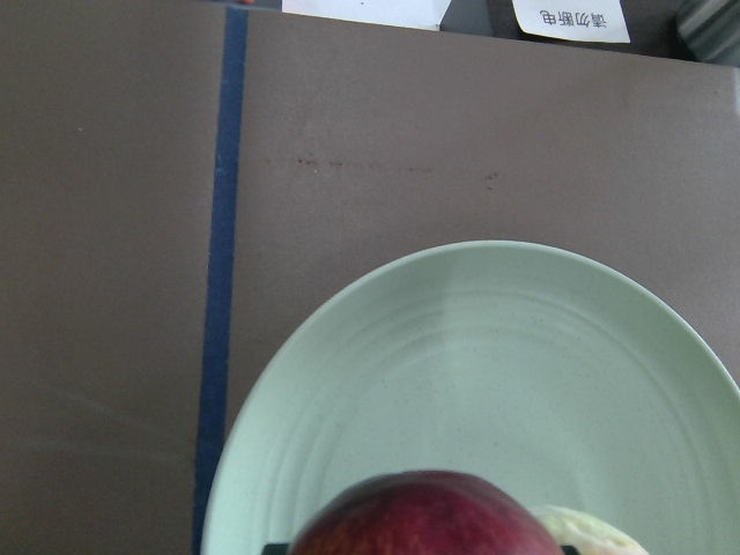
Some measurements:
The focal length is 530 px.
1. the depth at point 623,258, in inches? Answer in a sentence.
Measured from the camera, point 623,258 is 10.5 in away.
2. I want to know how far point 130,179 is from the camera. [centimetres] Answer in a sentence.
The camera is separated from point 130,179 by 22.5 cm.
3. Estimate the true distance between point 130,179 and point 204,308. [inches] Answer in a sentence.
A string stretched from point 130,179 to point 204,308 would measure 2.5 in.
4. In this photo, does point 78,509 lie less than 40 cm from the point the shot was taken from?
Yep
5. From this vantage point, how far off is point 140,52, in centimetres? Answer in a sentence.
In camera coordinates, point 140,52 has a depth of 24.0 cm.
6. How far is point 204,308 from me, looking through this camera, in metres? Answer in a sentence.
From the viewpoint of this photo, point 204,308 is 0.218 m away.
